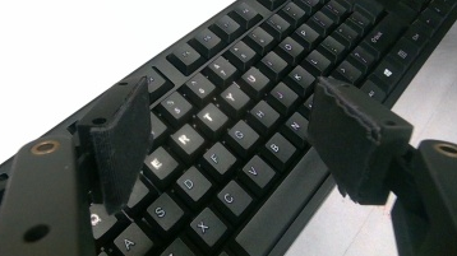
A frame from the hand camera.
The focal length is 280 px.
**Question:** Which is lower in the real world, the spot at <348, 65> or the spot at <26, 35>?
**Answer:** The spot at <26, 35>

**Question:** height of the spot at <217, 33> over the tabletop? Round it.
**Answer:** Roughly 2 centimetres

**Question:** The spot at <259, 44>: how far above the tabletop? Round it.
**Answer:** Roughly 2 centimetres

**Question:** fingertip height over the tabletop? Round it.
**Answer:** Roughly 6 centimetres

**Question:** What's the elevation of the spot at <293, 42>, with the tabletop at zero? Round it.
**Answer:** Roughly 2 centimetres

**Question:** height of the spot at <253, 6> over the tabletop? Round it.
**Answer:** Roughly 2 centimetres

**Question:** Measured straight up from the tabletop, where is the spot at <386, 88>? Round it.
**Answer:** Roughly 2 centimetres

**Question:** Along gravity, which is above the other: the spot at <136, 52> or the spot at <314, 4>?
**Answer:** The spot at <314, 4>

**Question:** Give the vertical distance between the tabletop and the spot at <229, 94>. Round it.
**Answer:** Roughly 2 centimetres

